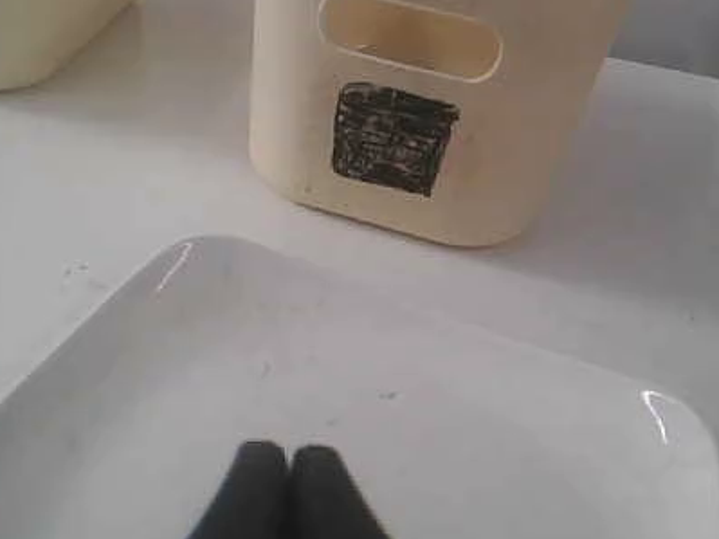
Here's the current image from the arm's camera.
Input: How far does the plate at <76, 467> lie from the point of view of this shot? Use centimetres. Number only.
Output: 32.3
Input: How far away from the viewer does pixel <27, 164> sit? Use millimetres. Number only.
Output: 486
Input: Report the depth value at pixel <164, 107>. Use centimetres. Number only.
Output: 56.3
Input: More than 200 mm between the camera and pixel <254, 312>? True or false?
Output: True
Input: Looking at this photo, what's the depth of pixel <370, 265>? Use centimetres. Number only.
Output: 45.3
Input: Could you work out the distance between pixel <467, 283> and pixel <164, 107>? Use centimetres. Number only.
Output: 23.8
